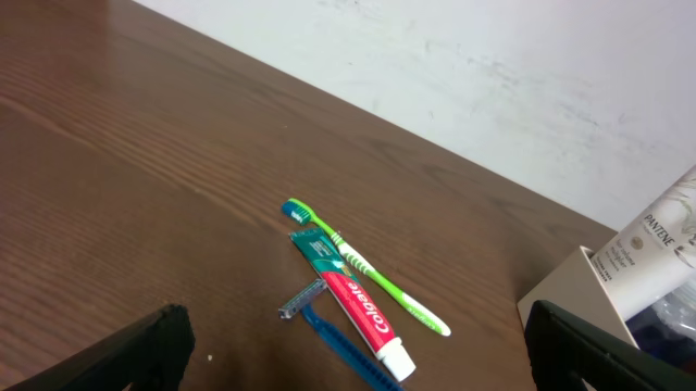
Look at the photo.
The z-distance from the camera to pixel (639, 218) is 275 mm.
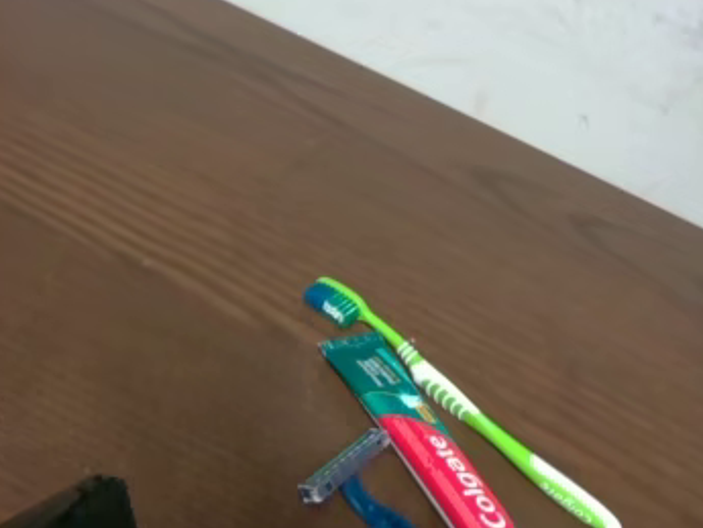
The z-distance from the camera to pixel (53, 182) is 358 mm.
